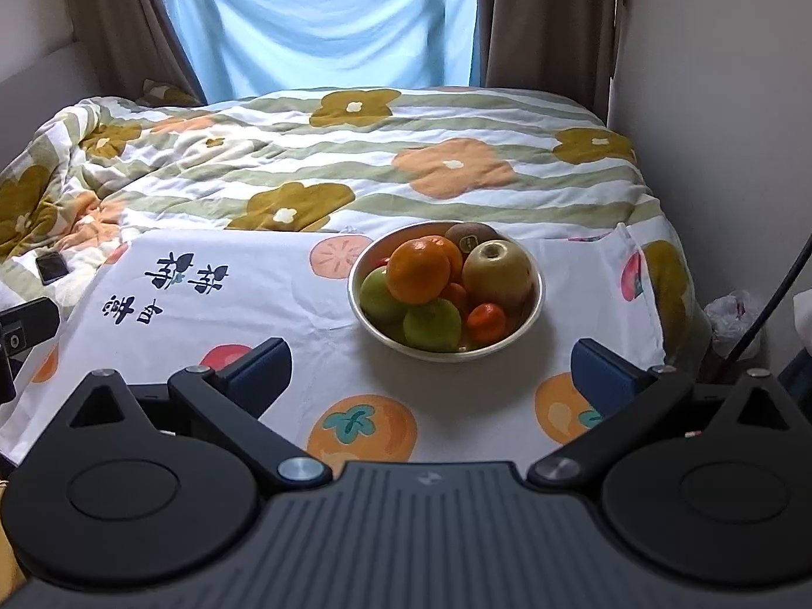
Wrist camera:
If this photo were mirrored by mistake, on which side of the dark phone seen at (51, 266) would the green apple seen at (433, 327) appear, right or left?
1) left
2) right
1)
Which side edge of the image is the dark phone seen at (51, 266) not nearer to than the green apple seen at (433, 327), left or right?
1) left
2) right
2)
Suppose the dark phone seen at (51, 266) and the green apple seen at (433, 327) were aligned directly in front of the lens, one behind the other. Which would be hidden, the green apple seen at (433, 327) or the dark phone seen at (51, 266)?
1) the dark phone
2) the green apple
1)
